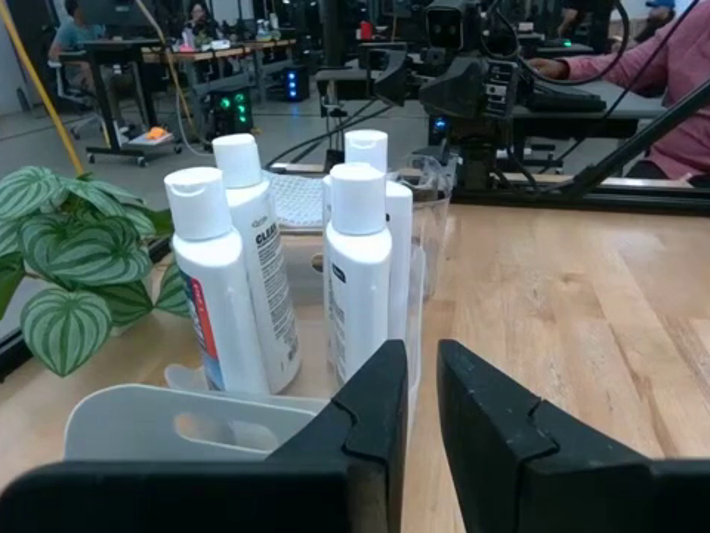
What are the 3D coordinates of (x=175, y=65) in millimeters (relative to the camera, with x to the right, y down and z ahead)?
(-1692, -1890, 4585)

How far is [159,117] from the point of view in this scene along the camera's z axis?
487.9 centimetres

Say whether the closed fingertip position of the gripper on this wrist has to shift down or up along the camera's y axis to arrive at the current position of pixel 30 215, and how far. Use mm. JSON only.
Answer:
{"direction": "up", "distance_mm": 60}

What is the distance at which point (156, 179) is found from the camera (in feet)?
12.381

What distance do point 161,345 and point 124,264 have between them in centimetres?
8.5

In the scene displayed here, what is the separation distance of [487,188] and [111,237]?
528mm

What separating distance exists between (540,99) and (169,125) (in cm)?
455.5

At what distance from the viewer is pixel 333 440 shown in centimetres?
6.2

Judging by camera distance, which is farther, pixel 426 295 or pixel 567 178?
pixel 567 178

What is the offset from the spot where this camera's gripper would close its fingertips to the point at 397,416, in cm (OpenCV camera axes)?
(-0.8, 0.2, -3.9)

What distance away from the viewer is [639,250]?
56.0 cm

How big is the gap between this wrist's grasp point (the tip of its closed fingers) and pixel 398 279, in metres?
0.202

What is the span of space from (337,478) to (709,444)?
370mm

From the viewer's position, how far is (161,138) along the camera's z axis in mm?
4460

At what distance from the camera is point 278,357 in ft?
1.149

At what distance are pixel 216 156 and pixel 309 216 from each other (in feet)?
0.637

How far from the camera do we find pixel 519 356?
1.294 feet

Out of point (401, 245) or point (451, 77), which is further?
point (451, 77)

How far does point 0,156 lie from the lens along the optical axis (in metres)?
4.452

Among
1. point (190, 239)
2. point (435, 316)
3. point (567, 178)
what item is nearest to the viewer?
point (190, 239)

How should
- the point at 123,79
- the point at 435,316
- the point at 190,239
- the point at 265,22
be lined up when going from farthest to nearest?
the point at 265,22 → the point at 123,79 → the point at 435,316 → the point at 190,239

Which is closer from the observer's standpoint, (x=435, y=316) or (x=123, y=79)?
(x=435, y=316)

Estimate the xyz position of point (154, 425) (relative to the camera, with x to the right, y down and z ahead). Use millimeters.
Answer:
(-103, 82, 248)

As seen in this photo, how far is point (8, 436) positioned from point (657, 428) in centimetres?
44.8

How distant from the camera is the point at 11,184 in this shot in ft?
1.274

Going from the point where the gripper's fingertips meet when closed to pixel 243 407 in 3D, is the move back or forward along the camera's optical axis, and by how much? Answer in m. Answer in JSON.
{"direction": "forward", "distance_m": 0.132}

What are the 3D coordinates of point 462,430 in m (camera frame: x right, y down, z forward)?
(0.019, 0.029, 0.083)
